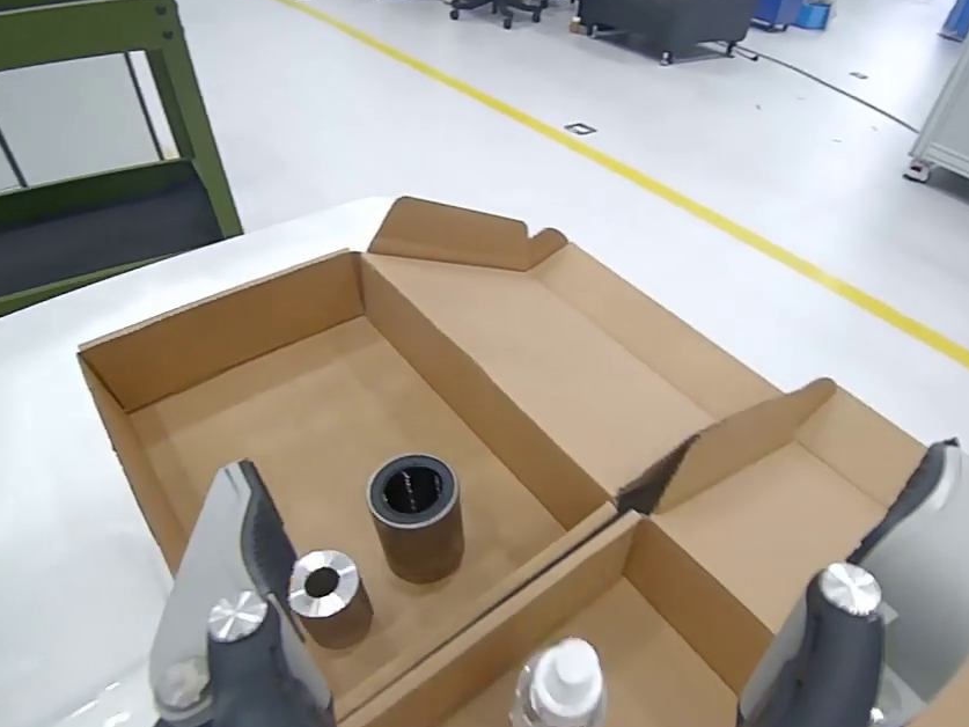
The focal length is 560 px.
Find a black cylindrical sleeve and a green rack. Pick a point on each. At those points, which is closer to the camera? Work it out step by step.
Black cylindrical sleeve: at (412, 524), depth ~ 30.4 cm
Green rack: at (20, 35), depth ~ 52.2 cm
Depths: 30.4 < 52.2
Closer: black cylindrical sleeve
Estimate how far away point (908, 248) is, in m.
2.03
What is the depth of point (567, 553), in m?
0.31
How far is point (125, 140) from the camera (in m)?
1.54
